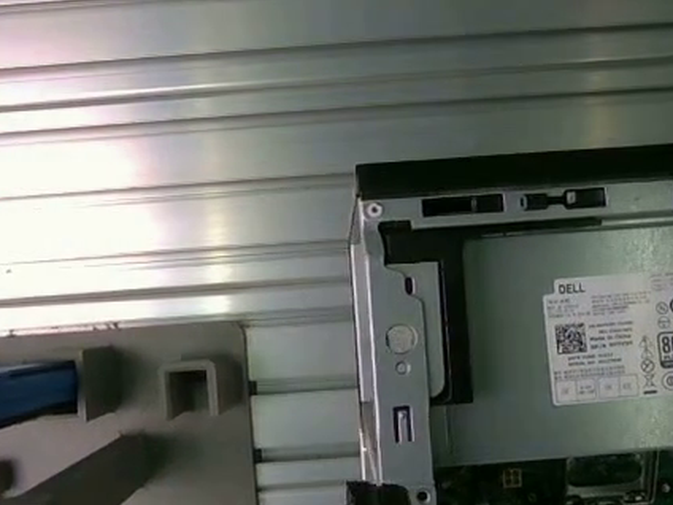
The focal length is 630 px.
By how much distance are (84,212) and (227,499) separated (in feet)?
0.622

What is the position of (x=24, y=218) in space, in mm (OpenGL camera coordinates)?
(-188, 20, -377)

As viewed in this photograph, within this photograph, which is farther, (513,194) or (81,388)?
(81,388)

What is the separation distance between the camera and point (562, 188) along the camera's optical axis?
205 mm

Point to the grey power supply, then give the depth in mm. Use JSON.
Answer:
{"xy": [497, 359], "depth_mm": 210}

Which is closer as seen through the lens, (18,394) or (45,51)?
(18,394)

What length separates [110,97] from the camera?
1.254ft

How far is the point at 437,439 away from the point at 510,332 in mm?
43

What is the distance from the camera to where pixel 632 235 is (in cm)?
21.3

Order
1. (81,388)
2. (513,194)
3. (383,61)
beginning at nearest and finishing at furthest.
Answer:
(513,194) → (81,388) → (383,61)

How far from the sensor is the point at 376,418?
0.195m

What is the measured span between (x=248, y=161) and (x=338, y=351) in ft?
0.412

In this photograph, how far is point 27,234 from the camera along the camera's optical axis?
37.6cm

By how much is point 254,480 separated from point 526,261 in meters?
0.224

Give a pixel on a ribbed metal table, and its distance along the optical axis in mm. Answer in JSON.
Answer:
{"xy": [307, 42], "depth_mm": 383}

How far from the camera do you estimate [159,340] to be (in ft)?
1.196

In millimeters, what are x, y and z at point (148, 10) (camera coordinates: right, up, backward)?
(-115, 148, -386)

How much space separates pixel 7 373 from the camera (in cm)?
26.6

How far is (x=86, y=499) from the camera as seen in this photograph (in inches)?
10.69
